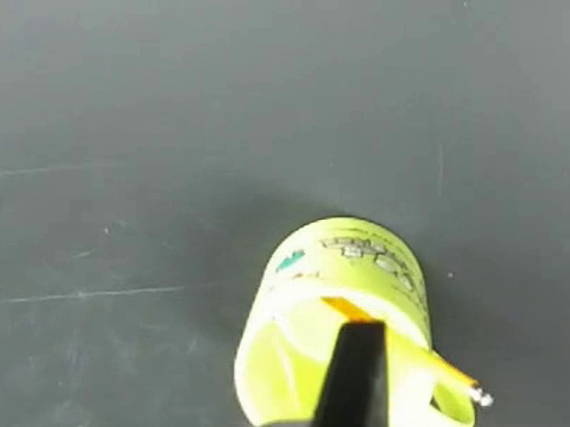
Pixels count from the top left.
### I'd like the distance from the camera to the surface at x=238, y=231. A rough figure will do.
It's roughly 538 millimetres from the lens.

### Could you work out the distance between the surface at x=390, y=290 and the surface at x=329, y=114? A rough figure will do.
Roughly 104 millimetres.

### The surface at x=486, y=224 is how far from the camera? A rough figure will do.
It's roughly 524 millimetres from the lens.

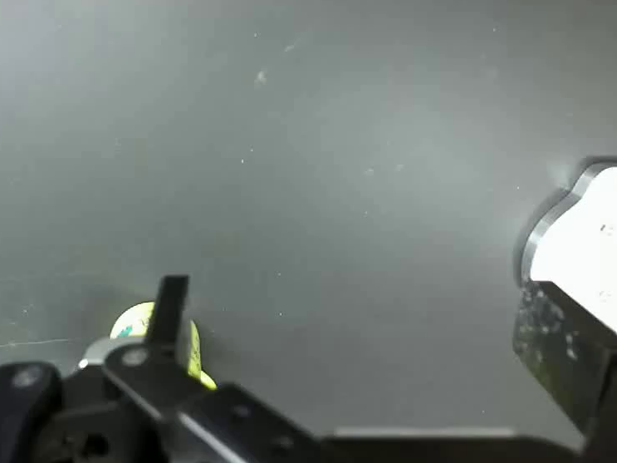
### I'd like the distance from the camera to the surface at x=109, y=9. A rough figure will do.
It's roughly 468 millimetres from the lens.

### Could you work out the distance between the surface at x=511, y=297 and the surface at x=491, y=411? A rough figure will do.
Roughly 137 millimetres.

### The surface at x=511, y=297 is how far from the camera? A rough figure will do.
It's roughly 632 millimetres from the lens.

